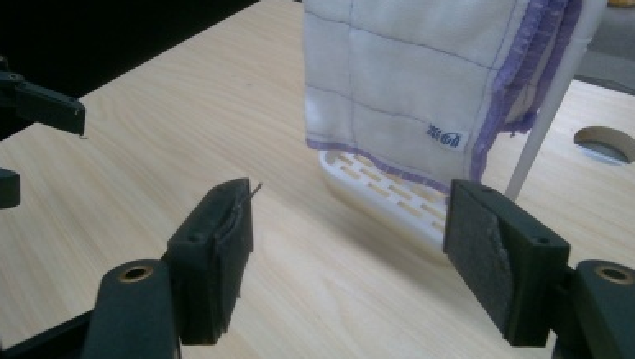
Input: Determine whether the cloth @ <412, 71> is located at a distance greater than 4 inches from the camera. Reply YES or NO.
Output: YES
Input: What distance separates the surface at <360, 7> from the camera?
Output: 7.2 inches
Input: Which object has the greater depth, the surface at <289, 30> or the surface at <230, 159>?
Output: the surface at <289, 30>
